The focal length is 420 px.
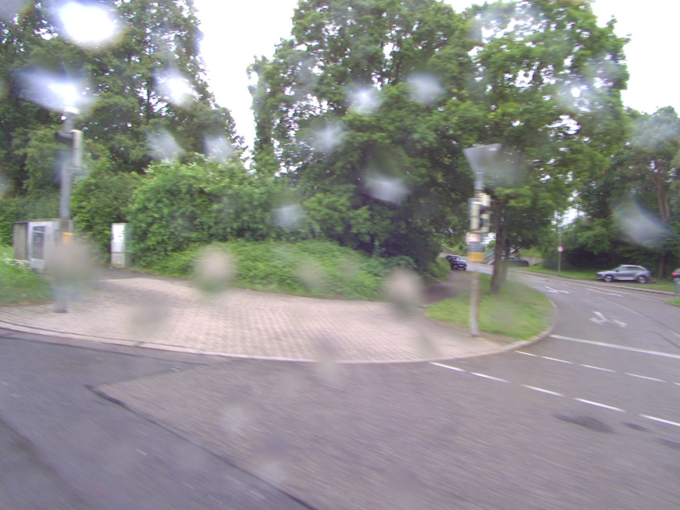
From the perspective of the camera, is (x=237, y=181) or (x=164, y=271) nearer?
(x=164, y=271)

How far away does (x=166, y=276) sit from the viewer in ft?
43.4

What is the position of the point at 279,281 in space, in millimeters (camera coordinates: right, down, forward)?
(-1802, 770, 12506)

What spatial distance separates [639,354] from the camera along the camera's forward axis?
935 centimetres

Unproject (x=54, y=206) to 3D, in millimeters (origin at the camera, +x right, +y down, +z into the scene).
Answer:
(-11139, -1814, 16876)

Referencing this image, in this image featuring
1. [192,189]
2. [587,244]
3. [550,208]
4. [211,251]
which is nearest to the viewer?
[211,251]

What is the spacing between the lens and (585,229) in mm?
46144

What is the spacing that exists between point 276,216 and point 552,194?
36.8 ft

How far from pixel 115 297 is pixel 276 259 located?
516cm

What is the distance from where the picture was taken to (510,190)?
611 inches

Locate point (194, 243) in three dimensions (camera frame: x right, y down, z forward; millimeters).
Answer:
(-4906, -377, 14415)

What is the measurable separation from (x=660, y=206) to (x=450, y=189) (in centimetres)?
3109

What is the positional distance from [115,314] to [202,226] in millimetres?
6802

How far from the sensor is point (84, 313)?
7327 mm

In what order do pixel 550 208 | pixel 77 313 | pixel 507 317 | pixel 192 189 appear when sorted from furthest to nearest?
pixel 550 208 → pixel 192 189 → pixel 507 317 → pixel 77 313

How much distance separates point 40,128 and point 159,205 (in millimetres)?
11900

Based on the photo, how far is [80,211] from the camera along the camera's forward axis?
52.0 feet

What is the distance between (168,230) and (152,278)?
1.94 metres

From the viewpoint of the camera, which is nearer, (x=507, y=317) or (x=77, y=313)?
(x=77, y=313)

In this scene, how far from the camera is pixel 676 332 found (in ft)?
44.5

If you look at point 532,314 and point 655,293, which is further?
point 655,293

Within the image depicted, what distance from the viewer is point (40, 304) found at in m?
7.52

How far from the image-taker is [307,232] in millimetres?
15037
